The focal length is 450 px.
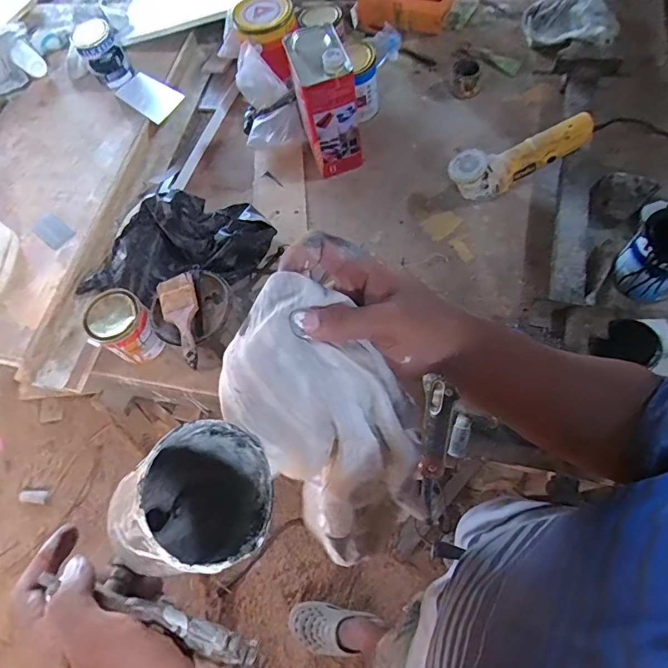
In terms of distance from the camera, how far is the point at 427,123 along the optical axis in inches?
44.64

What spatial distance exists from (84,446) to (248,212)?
48.09 inches

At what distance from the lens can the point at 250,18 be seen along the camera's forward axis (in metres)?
1.042

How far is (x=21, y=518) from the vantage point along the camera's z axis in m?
1.578

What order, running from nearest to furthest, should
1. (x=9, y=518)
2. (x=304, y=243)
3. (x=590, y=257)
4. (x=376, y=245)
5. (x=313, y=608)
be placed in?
1. (x=304, y=243)
2. (x=590, y=257)
3. (x=376, y=245)
4. (x=313, y=608)
5. (x=9, y=518)

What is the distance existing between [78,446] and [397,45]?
65.81 inches

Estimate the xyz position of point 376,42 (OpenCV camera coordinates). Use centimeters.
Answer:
(10.6, -72.7, 111.3)

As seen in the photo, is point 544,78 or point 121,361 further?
point 544,78

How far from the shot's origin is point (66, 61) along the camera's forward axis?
4.212 ft

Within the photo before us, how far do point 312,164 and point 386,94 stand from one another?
329 millimetres

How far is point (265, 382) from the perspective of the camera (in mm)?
280

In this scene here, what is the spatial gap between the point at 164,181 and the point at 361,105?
49.2 centimetres

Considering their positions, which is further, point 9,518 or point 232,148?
point 9,518

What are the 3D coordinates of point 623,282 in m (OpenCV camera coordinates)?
(0.525, -0.093, 0.808)

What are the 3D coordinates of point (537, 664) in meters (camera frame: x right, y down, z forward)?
(0.134, 0.219, 0.295)

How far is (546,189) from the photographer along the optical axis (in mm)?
939

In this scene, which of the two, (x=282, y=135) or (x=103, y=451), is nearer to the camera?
(x=282, y=135)

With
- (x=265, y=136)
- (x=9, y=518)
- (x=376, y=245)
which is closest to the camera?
(x=376, y=245)

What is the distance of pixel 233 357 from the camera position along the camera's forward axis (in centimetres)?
29.5

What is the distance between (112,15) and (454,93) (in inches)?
39.93

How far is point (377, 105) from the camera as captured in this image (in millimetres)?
1080

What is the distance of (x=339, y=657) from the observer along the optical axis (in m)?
1.268

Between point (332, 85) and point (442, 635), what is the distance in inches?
34.26
